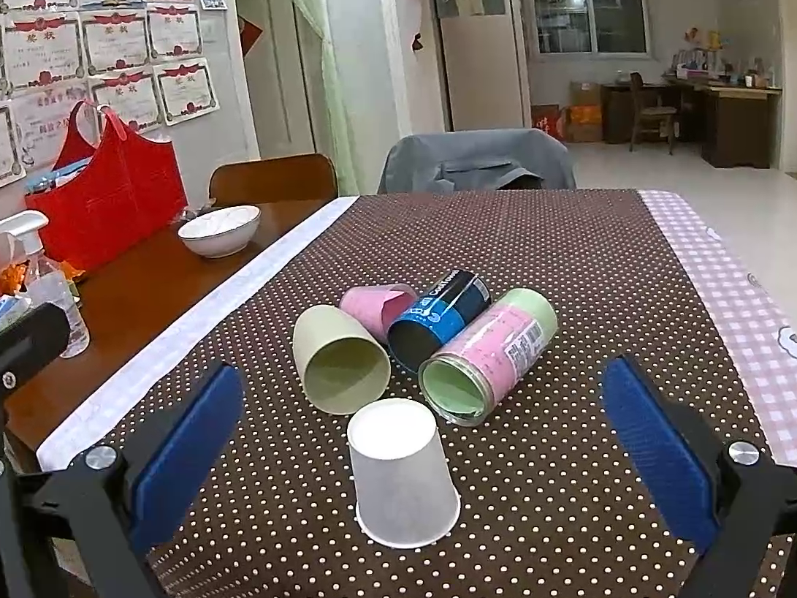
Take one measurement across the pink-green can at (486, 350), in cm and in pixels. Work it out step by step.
Actual size ~ 6.3 cm
Opposite edges: (467, 327), (516, 385)
Size in pixels = sqrt((516 - 467)**2 + (385 - 327)**2) = 76 px
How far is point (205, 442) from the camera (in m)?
0.09
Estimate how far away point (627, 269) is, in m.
0.55
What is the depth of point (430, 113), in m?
3.28
